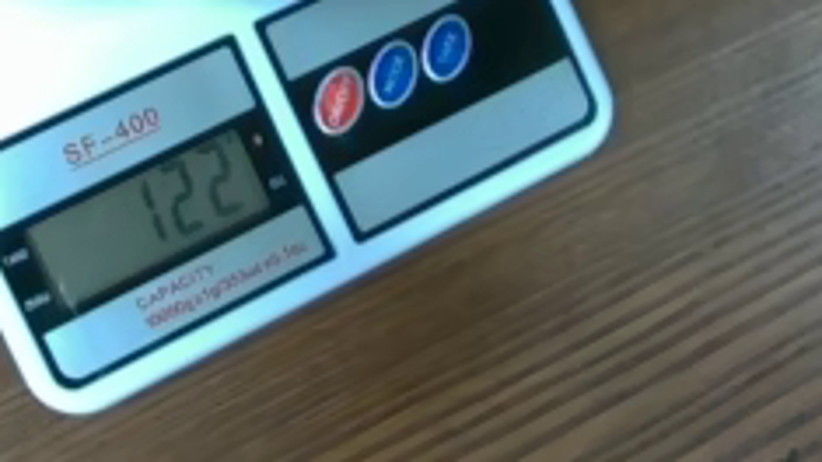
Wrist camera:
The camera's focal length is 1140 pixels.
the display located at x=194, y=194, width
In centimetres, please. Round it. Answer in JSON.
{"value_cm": 2}
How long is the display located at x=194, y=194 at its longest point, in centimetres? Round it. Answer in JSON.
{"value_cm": 5}
